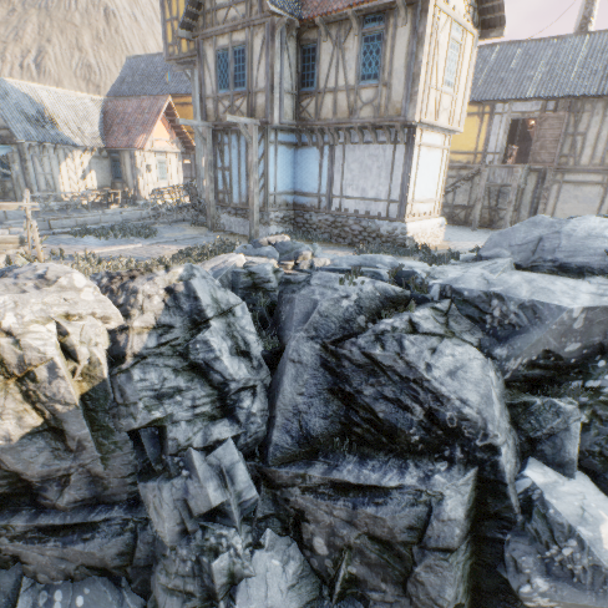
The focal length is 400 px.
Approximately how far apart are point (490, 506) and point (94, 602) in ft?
28.0

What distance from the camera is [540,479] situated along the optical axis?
8.35 m

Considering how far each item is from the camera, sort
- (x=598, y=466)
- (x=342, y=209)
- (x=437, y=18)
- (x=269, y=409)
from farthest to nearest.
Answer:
(x=342, y=209) > (x=437, y=18) > (x=598, y=466) > (x=269, y=409)

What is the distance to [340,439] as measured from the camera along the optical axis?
881cm

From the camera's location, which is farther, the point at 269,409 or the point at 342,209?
the point at 342,209

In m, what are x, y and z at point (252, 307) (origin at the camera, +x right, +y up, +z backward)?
(-1.30, -0.11, -9.99)

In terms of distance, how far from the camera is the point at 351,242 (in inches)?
592

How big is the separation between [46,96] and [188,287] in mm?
22402

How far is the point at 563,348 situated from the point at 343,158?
950 cm

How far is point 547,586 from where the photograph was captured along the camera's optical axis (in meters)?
7.76

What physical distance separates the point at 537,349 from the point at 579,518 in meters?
3.56

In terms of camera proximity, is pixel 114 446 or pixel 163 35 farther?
pixel 163 35

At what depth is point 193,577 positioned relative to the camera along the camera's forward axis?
747 centimetres

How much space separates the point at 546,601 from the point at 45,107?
30055 mm

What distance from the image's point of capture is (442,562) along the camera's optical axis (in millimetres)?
7457

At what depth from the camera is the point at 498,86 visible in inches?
789

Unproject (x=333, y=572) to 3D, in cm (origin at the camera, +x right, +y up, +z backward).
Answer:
(63, -578, -814)

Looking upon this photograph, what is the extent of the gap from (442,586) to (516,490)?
2535 millimetres

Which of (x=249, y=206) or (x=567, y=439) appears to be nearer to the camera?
(x=567, y=439)

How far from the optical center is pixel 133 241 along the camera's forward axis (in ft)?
47.0

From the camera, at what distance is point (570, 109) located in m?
18.6

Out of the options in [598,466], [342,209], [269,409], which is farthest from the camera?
[342,209]

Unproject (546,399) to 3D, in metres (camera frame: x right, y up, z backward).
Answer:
(5.54, -2.21, -9.03)
